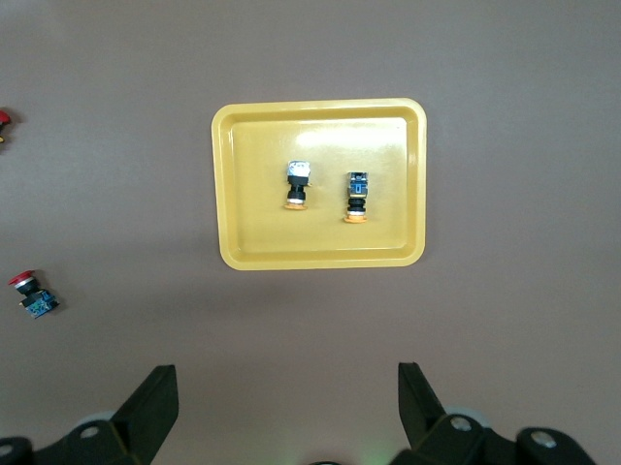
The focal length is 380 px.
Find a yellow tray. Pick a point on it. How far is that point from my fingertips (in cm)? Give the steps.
Where the fingertips would meet: pixel (288, 370), depth: about 16.4 cm
Yellow tray: pixel (375, 136), depth: about 60.8 cm
Ahead = object depth - fingertip depth = 60.8 - 16.4 = 44.4 cm
Right of the fingertips: about 11.3 cm
Down from the fingertips: about -21.9 cm
Distance = sqrt(ahead^2 + right^2 + down^2) = sqrt(44.4^2 + 11.3^2 + (-21.9)^2) = 50.8 cm
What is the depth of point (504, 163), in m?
0.61
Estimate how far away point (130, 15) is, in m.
0.59
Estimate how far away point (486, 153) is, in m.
0.60
